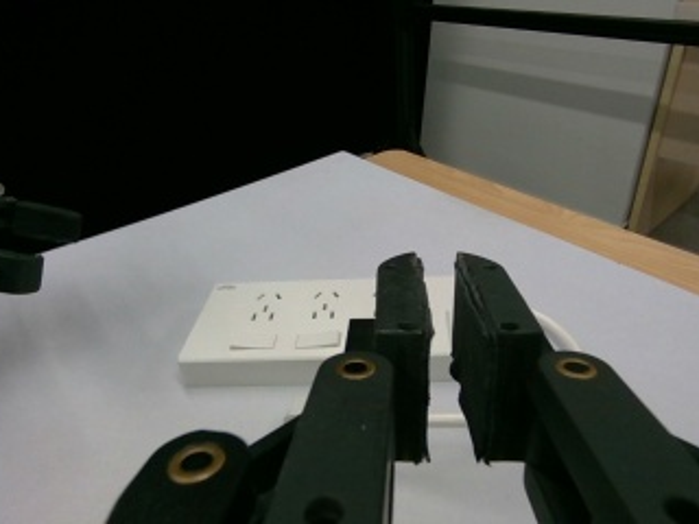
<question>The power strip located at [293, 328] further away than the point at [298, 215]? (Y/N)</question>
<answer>N</answer>
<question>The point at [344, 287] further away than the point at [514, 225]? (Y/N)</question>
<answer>N</answer>
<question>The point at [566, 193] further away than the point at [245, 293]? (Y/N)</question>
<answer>Y</answer>
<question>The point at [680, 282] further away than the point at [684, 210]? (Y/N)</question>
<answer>N</answer>
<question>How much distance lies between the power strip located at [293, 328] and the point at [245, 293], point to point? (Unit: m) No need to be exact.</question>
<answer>0.06 m</answer>
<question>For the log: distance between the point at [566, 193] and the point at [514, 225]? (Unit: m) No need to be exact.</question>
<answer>1.23 m</answer>
